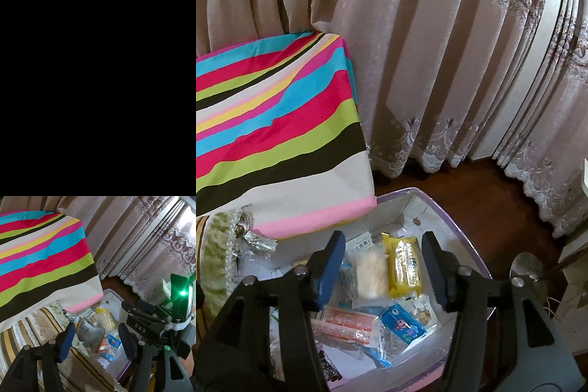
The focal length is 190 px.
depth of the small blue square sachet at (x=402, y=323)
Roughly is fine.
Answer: Around 10 inches
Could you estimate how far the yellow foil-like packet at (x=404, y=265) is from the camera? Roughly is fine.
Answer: Around 12 inches
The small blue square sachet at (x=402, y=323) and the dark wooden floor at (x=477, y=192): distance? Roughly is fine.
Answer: Around 47 inches
